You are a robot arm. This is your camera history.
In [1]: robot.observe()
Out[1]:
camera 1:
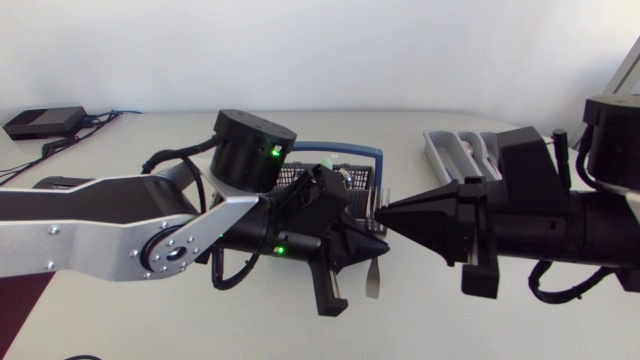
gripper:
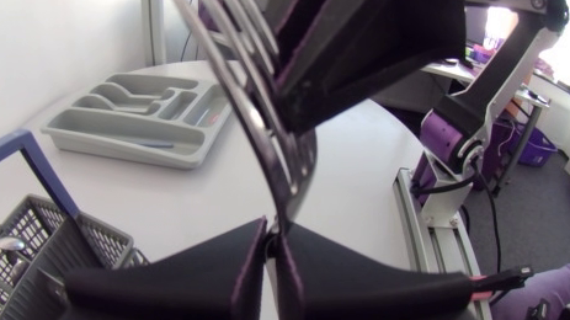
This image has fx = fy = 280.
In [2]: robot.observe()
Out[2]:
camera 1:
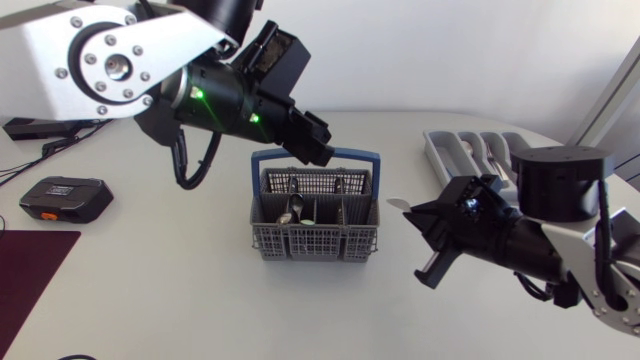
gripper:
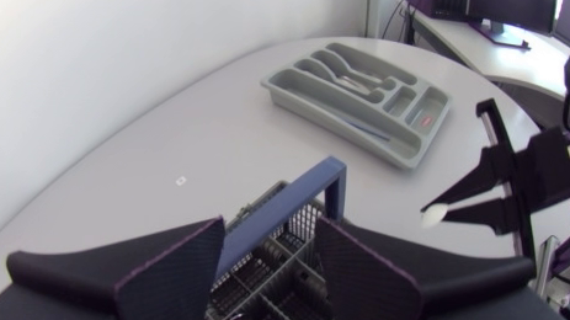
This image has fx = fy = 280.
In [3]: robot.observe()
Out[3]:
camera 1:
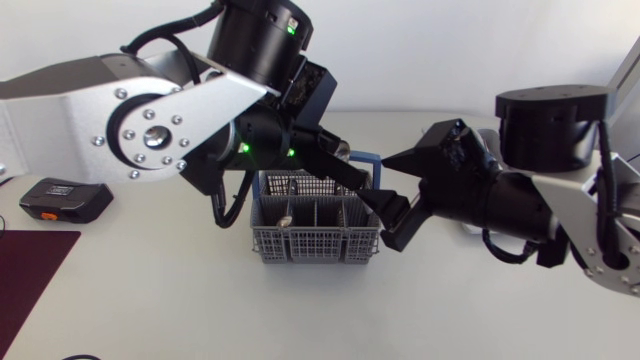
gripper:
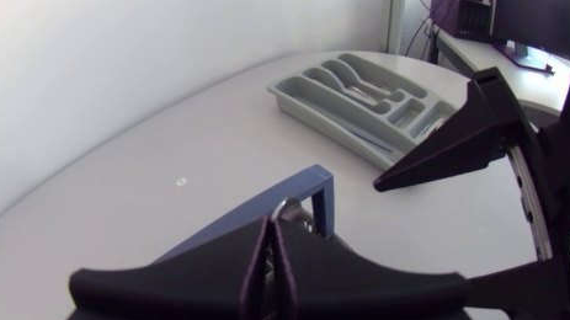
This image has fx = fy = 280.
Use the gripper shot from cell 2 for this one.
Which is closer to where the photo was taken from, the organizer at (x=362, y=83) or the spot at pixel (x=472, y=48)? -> The organizer at (x=362, y=83)
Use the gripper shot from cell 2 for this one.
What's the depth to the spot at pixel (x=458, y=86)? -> 64.8 cm
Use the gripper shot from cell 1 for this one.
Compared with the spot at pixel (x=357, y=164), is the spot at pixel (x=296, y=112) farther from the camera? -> Nope
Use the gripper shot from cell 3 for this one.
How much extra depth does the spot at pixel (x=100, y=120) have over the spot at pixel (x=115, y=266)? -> 20.4 cm
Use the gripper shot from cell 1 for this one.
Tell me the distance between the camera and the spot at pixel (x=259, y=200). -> 38.4 cm
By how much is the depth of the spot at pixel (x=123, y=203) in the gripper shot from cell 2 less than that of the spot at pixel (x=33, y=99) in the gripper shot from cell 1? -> 8.3 cm
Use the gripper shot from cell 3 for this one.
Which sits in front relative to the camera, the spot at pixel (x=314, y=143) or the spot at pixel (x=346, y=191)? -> The spot at pixel (x=346, y=191)
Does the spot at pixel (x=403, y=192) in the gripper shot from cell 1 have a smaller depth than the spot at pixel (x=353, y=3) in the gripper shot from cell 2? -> Yep
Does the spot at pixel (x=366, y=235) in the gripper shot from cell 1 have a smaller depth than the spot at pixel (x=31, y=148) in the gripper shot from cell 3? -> Yep
